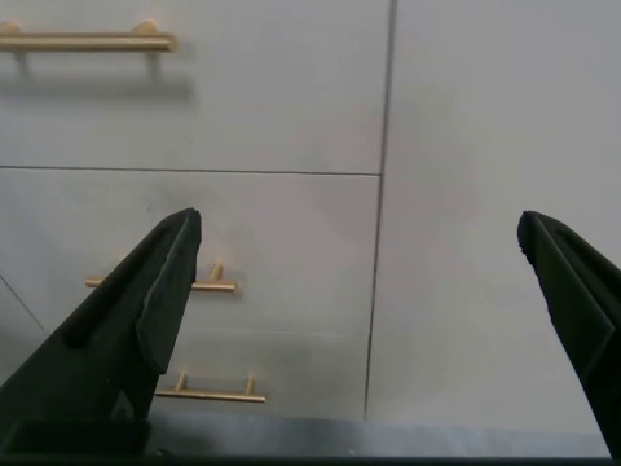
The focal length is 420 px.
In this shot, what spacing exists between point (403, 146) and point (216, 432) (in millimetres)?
643

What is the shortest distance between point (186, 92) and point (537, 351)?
1.437 ft

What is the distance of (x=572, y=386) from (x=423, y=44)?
1.574 ft

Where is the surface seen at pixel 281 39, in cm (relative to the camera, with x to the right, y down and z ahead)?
(-1.7, -11.3, 24.6)

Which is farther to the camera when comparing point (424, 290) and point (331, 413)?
point (331, 413)

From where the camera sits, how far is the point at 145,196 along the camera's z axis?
345 mm

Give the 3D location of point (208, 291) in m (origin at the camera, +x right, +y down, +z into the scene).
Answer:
(-0.101, 0.060, 0.428)

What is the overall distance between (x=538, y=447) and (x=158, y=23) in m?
0.776

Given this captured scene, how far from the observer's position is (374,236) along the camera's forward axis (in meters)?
0.349

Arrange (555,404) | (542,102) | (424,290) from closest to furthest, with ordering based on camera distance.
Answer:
(542,102), (424,290), (555,404)

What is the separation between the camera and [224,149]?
1.000 ft

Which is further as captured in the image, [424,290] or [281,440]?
[281,440]

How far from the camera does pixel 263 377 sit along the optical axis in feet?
1.789

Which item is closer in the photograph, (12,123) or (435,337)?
(12,123)

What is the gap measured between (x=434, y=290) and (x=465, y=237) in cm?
7.3

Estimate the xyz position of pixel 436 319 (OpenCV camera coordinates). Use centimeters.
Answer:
(13.0, 8.9, 42.4)

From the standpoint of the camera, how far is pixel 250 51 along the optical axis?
0.830ft

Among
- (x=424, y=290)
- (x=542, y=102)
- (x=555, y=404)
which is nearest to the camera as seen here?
(x=542, y=102)

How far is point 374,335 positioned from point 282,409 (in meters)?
0.243

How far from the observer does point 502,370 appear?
1.598ft

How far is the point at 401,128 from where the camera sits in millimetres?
278

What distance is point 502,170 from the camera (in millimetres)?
293

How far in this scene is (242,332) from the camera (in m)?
0.474
